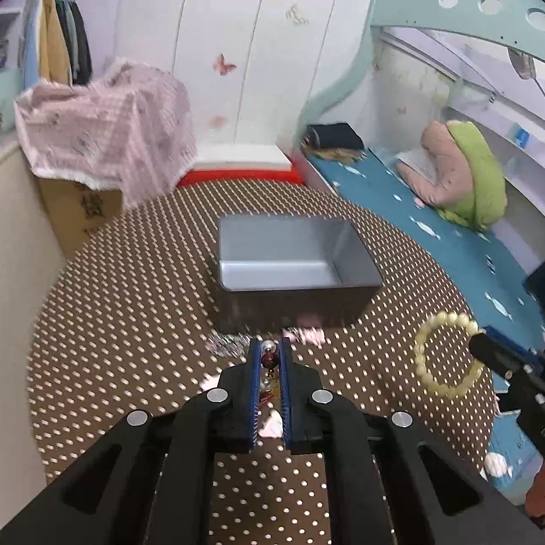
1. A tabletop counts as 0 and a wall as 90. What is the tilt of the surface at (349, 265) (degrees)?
~89 deg
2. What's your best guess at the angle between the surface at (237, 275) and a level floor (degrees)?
~1 deg
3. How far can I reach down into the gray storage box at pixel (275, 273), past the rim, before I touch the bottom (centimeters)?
~6.5 cm
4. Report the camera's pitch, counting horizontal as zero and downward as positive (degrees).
~46 deg
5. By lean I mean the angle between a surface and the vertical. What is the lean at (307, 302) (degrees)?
~1 deg
